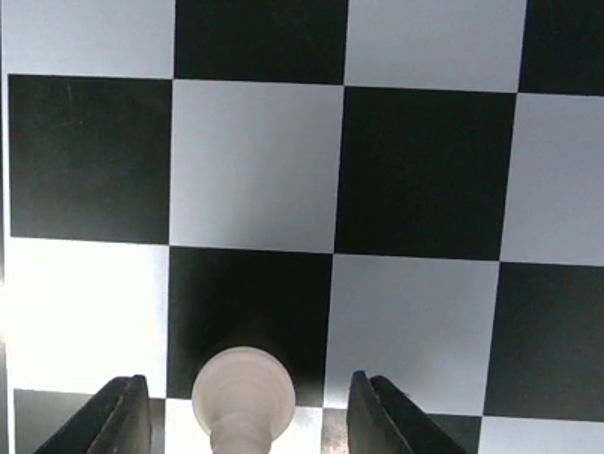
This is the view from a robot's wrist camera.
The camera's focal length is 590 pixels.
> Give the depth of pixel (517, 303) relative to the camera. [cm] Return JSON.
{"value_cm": 11.8}
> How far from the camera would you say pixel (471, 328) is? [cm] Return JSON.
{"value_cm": 11.8}
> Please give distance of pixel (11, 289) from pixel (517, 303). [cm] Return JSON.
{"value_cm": 9.9}
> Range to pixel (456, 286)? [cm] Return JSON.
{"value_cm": 11.6}
